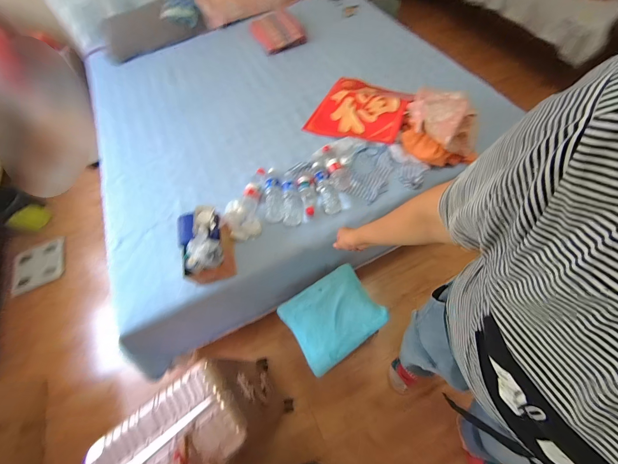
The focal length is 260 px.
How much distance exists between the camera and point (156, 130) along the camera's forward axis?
4.243 feet

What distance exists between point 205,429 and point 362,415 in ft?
2.336

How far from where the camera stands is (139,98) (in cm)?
143.4

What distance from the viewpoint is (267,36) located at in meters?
1.499

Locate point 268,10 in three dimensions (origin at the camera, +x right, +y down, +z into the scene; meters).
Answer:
(-0.265, -1.456, 1.724)

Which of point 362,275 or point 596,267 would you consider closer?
point 596,267

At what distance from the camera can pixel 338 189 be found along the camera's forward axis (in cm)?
100.4

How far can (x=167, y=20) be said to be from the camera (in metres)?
1.533

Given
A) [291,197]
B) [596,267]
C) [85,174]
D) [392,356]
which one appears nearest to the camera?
[596,267]

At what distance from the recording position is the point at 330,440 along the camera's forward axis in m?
1.037

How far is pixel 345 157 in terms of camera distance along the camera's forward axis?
42.39 inches

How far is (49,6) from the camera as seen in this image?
164.6 cm

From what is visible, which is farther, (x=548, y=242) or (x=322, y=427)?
(x=322, y=427)

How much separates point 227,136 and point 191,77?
0.536 metres

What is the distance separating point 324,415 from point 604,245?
1.189 meters

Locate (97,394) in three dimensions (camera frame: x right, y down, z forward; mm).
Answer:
(-981, 752, 1218)

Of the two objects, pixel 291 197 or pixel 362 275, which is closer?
pixel 291 197

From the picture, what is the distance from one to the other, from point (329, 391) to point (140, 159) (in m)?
1.339

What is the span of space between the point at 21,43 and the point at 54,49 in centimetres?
15.5

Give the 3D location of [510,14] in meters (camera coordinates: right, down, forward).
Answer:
(1.359, -1.464, 1.768)

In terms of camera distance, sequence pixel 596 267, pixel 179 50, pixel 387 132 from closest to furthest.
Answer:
pixel 596 267 < pixel 387 132 < pixel 179 50

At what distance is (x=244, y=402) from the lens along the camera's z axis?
0.746 metres

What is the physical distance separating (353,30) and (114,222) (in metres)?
1.681
